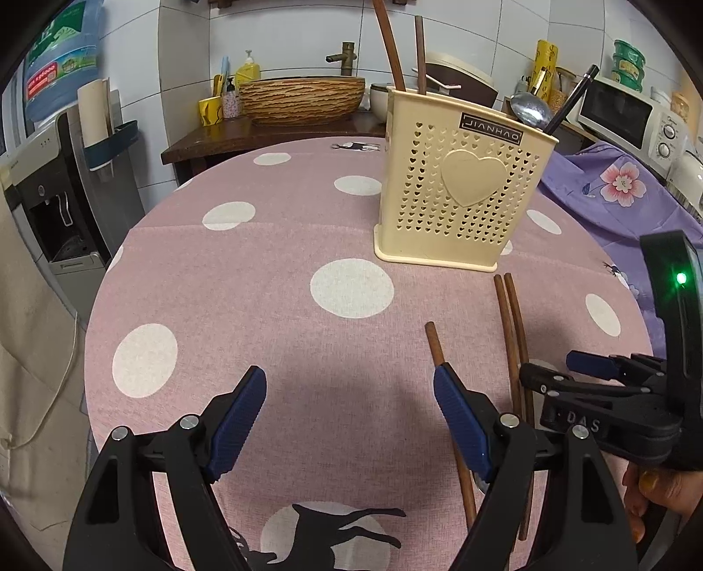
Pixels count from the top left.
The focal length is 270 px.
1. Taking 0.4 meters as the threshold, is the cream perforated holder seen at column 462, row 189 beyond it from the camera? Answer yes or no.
No.
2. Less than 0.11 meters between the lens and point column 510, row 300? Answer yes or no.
No.
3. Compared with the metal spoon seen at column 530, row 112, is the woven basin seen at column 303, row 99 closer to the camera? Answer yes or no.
No.
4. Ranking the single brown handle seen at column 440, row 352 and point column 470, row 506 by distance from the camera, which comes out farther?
The single brown handle seen at column 440, row 352.
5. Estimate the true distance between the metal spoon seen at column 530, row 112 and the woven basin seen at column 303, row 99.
0.568 meters.
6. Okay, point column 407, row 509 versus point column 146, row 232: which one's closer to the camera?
Point column 407, row 509.
